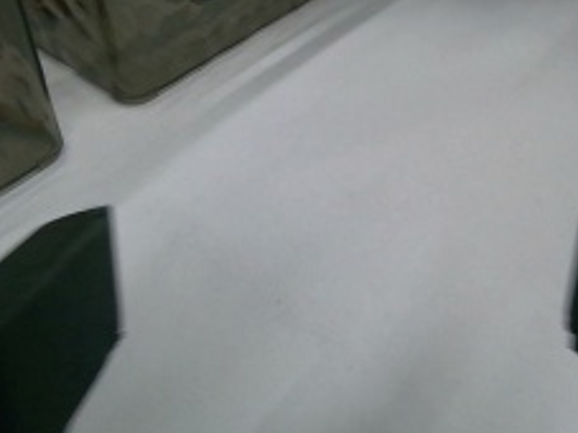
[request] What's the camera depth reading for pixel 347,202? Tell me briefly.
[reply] From the viewpoint of this photo, pixel 347,202 is 7.7 inches away.
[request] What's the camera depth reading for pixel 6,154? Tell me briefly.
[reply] From the viewpoint of this photo, pixel 6,154 is 7.1 inches away.
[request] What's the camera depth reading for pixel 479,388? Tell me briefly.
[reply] From the viewpoint of this photo, pixel 479,388 is 6.1 inches away.
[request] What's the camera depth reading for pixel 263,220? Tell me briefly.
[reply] From the viewpoint of this photo, pixel 263,220 is 7.4 inches away.
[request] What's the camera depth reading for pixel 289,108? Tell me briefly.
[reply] From the viewpoint of this photo, pixel 289,108 is 8.9 inches away.
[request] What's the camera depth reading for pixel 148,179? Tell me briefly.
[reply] From the viewpoint of this photo, pixel 148,179 is 7.7 inches away.
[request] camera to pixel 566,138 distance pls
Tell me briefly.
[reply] The distance from the camera to pixel 566,138 is 8.9 inches.
